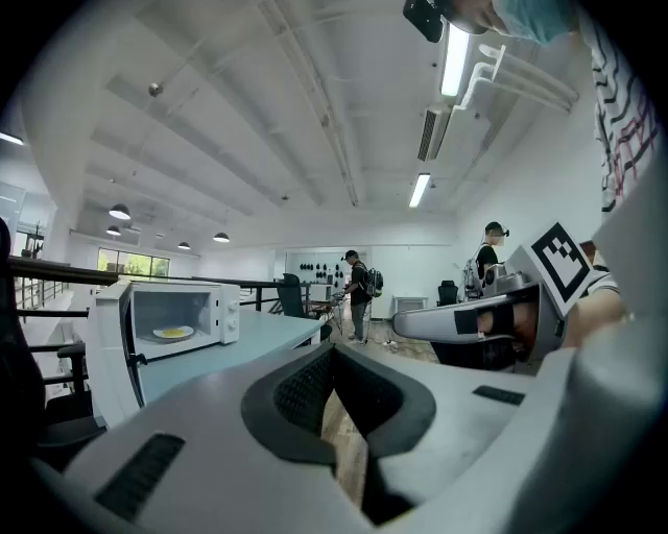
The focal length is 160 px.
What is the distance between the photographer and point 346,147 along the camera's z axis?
250.1cm

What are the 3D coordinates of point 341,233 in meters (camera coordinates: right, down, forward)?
(0.280, -1.058, 4.821)

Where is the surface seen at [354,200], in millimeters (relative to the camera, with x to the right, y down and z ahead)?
(605, -1869, 4216)

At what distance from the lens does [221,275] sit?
17.406 feet

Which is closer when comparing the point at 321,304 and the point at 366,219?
the point at 321,304

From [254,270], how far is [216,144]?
13.167ft

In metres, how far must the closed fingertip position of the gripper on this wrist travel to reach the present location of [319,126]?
3.205

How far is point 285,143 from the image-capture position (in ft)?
8.392

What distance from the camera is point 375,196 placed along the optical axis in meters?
4.100

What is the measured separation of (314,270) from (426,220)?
13.491 ft

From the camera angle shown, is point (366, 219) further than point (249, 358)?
Yes

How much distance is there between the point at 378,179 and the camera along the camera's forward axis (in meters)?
3.395

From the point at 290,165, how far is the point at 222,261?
4489mm

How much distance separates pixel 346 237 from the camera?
15.696 feet

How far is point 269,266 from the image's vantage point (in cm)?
535.5

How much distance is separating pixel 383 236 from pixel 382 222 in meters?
0.427

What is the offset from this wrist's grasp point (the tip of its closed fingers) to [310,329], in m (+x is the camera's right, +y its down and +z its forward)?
(-0.148, 0.339, 0.841)

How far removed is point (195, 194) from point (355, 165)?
4.472m

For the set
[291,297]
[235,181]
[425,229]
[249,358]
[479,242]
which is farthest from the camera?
[425,229]

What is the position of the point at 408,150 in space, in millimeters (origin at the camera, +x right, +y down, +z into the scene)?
(1413, -2176, 2381)

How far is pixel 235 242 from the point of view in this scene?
17.550 feet

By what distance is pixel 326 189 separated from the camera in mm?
4087

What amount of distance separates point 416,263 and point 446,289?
5.446 ft

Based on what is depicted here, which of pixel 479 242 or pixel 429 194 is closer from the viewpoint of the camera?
pixel 479 242

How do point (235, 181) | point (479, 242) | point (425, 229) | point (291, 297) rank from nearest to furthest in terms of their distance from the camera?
point (291, 297)
point (479, 242)
point (235, 181)
point (425, 229)

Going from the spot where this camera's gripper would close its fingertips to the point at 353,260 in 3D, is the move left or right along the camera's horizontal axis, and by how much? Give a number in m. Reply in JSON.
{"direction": "right", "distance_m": 0.351}

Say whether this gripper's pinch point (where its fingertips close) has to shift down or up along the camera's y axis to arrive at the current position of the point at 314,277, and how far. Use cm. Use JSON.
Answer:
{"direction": "down", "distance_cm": 35.2}
